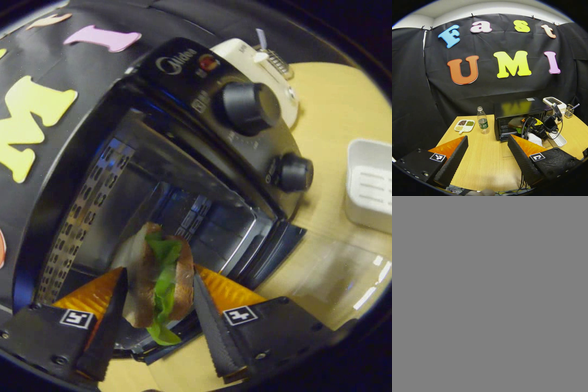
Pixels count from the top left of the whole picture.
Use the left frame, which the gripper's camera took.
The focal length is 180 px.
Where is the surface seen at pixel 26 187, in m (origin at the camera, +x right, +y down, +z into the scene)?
(-0.474, -0.033, 0.322)

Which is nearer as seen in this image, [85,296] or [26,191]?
[85,296]

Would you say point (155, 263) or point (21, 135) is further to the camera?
point (21, 135)

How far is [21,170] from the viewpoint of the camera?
0.30 metres

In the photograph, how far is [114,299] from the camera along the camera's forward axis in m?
0.07

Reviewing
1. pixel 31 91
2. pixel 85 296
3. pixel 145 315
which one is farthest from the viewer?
pixel 31 91

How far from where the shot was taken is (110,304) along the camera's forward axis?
64 mm

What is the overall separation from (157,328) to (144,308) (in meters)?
0.02

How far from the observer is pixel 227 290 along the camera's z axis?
89 millimetres

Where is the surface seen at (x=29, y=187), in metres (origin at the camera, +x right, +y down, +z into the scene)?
(-0.465, -0.035, 0.327)

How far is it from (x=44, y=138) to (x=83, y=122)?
0.49 metres

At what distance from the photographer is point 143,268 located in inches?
4.01

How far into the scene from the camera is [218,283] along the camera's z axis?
0.325 ft

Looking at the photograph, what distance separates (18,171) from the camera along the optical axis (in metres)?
0.30

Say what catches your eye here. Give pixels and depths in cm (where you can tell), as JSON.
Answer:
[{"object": "sandwich", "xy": [162, 283], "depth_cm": 10.1}, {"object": "lowered glass door", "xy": [322, 283]}]

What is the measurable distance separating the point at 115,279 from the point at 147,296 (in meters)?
0.03

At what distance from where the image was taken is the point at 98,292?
73 millimetres

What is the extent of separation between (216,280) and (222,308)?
36mm
